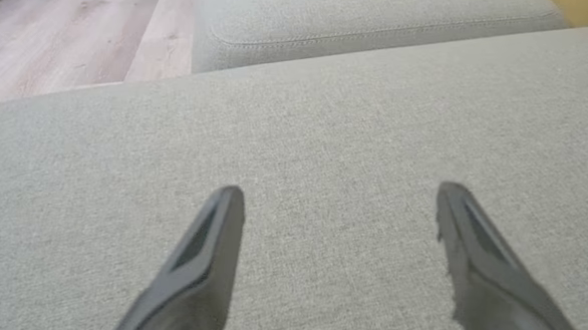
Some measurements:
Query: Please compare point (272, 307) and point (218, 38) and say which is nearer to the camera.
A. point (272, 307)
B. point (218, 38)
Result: A
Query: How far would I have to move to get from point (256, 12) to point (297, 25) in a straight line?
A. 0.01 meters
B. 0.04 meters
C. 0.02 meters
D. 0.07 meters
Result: D
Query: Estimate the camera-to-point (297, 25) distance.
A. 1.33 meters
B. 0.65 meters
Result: B
